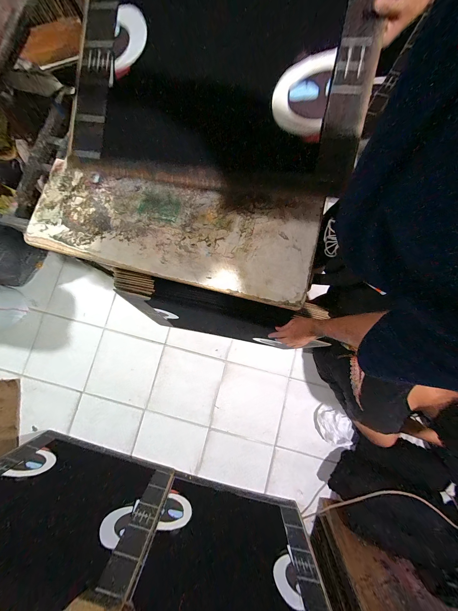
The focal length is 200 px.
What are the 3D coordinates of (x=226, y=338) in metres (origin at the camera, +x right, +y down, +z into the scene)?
(-0.018, 0.212, 1.304)

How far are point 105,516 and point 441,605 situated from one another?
142.3 cm

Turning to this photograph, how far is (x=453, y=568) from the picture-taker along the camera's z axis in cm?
96.2

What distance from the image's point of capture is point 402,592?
84.4 centimetres

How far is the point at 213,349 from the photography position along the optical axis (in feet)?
4.20

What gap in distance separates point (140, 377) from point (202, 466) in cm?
63.5

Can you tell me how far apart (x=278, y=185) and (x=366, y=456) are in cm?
149.6

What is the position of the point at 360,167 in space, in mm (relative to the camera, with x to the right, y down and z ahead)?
(339, -359, 529)

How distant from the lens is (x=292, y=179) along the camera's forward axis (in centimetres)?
57.0

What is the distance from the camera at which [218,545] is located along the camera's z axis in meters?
0.97

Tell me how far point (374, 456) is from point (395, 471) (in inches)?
3.77

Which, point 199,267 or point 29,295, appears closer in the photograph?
point 199,267

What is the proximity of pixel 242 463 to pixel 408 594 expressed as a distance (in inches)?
31.32

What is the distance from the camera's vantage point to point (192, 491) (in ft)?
3.71

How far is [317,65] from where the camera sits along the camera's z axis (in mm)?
498

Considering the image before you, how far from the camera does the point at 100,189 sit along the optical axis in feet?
1.97

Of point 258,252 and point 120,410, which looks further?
point 120,410

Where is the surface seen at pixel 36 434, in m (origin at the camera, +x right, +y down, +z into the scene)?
(-1.143, 0.762, 1.210)

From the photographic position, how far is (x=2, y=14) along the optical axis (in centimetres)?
41.8

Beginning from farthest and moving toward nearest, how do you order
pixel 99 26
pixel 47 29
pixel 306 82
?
pixel 47 29 → pixel 99 26 → pixel 306 82

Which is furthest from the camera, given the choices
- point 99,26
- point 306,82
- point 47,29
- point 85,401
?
point 85,401

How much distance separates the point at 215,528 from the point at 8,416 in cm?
134.7

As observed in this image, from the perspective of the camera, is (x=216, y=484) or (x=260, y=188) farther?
(x=216, y=484)
